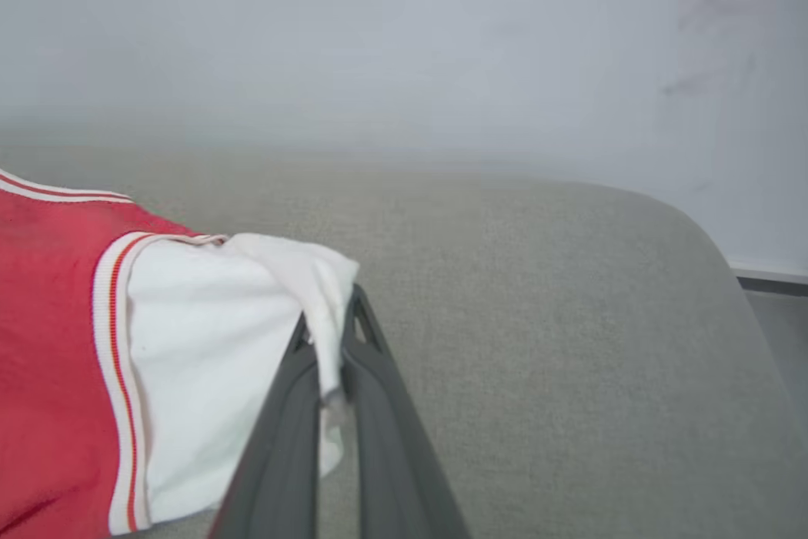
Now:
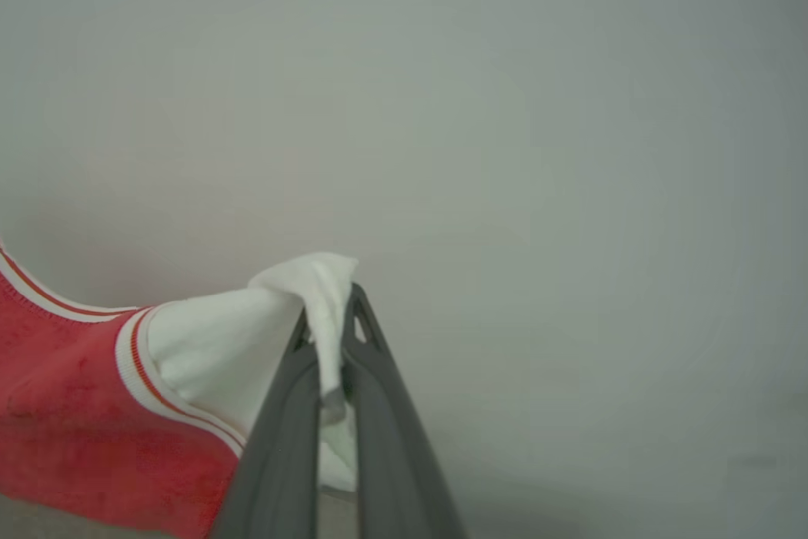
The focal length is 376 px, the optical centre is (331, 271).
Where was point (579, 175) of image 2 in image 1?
out of view
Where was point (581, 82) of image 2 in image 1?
out of view
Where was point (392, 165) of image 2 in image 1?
out of view
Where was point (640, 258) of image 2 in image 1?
out of view
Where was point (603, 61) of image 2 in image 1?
out of view
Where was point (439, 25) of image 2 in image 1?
out of view
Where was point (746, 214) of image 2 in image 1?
out of view
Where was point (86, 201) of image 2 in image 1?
out of view
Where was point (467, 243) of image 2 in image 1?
out of view
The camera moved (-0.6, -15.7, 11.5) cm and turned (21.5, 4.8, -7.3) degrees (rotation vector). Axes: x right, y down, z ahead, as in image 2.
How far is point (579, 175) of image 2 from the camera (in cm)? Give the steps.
In image 1: out of view, so can't triangulate
Depth ~ 25.6 cm
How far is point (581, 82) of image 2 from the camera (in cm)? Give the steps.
In image 1: out of view, so can't triangulate
Depth ~ 22.8 cm
